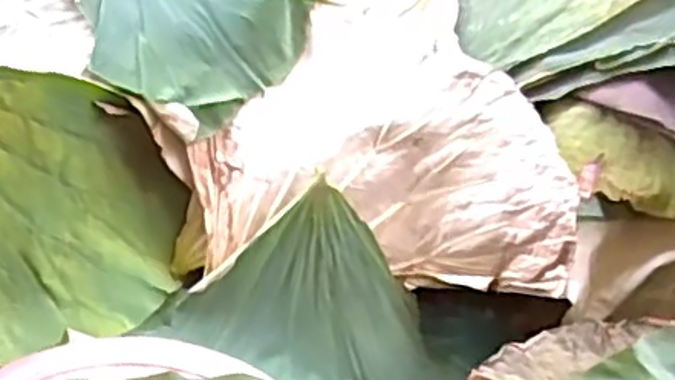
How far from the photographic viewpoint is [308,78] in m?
0.870

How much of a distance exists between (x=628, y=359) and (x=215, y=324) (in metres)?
0.354

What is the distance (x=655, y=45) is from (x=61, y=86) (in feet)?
1.847

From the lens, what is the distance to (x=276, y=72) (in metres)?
0.873

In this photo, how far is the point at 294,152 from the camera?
32.77 inches

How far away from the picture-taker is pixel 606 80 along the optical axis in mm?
845

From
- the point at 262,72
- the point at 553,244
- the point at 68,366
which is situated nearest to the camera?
the point at 68,366

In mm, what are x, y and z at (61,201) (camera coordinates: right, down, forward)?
(-268, 10, 808)

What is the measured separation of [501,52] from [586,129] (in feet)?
0.396

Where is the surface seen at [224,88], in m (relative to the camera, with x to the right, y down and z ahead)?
(-0.114, -0.102, 0.852)

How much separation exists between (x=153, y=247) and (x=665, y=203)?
0.475m

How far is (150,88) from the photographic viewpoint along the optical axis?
82.7 centimetres

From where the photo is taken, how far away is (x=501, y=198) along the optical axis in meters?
0.808

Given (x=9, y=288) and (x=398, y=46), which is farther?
(x=398, y=46)

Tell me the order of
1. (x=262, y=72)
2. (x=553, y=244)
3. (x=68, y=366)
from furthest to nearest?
(x=262, y=72), (x=553, y=244), (x=68, y=366)

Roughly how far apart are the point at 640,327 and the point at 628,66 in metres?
0.255

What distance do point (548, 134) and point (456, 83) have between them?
100mm

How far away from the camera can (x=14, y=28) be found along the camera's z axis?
2.801 feet

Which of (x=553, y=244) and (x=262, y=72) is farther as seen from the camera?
(x=262, y=72)

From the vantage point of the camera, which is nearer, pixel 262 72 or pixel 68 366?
pixel 68 366

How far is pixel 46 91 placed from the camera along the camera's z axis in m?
0.804

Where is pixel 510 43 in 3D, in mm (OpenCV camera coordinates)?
(171, -146, 897)

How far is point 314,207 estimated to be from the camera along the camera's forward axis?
2.683ft
